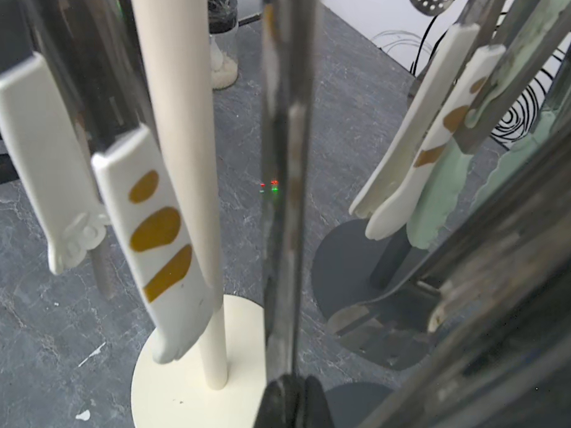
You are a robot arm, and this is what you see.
In camera coordinates, the spot at pixel x=393, y=7 has a depth of 25.3 inches.
The estimated depth of the spot at pixel x=106, y=362 from the camera is 14.9 inches.
In camera coordinates, the spot at pixel x=154, y=421 has a depth of 14.1 inches.
Of the spot at pixel x=35, y=281 and the spot at pixel x=379, y=215, the one farther from the camera is the spot at pixel x=35, y=281.
